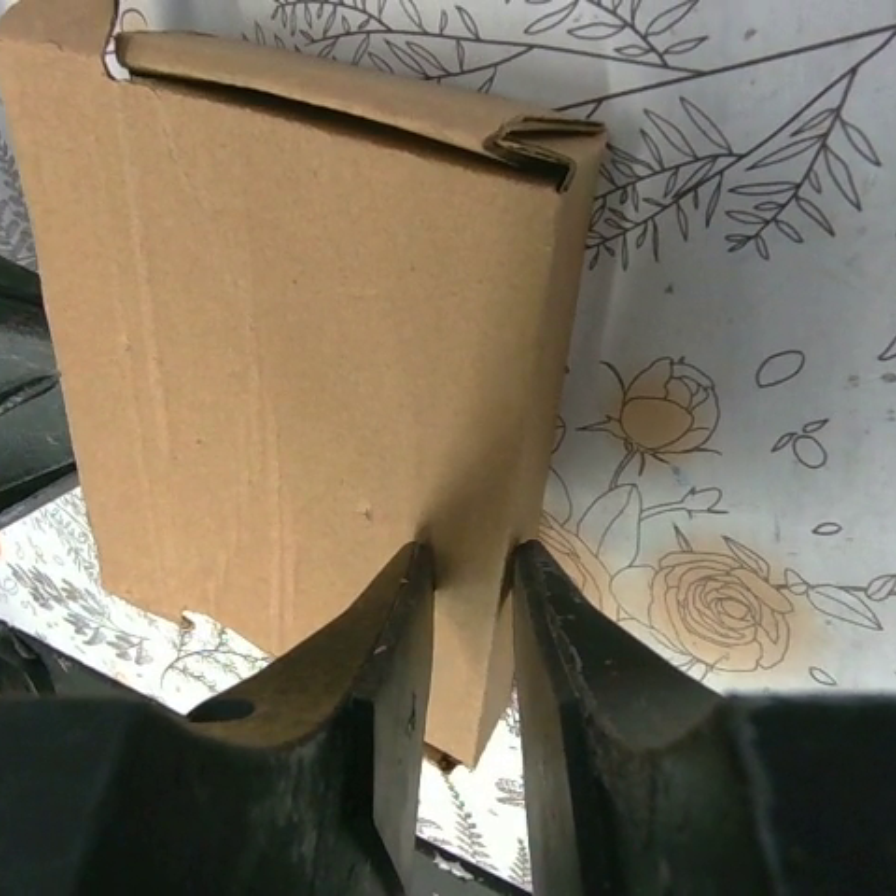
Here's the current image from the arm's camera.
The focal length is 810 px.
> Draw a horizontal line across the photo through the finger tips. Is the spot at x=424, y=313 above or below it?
above
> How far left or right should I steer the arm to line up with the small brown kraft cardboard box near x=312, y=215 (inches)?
1.0 inches to the left
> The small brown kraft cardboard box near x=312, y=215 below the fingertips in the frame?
no
